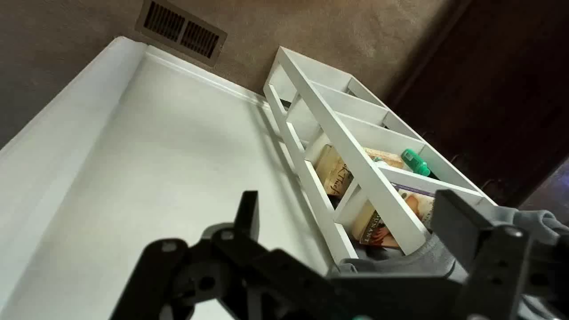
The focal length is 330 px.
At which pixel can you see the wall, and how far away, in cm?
(169,165), 61.8 cm

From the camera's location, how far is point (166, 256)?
0.334ft

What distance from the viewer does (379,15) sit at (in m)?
1.268

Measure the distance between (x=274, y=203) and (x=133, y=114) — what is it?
366 millimetres

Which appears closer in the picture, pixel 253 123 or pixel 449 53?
pixel 253 123

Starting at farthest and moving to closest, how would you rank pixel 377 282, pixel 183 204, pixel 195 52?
pixel 195 52, pixel 183 204, pixel 377 282

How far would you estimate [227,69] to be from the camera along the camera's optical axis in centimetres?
126.4

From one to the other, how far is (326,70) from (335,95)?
337 mm

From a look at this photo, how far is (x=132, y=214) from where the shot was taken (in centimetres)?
46.7

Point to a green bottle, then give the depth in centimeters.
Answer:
[415, 162], 85.4 centimeters

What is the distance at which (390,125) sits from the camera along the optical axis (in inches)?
41.10

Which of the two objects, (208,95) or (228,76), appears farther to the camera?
(228,76)

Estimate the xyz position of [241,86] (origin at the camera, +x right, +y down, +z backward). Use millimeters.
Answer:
(-181, -303, -1305)

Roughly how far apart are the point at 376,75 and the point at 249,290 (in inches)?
55.65

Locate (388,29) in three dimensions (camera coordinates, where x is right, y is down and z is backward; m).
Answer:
(0.407, -0.529, -1.302)

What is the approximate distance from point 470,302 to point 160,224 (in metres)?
0.465

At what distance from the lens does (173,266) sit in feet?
0.320

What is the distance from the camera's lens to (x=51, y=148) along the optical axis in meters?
0.494

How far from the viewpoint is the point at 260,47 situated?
4.092 feet
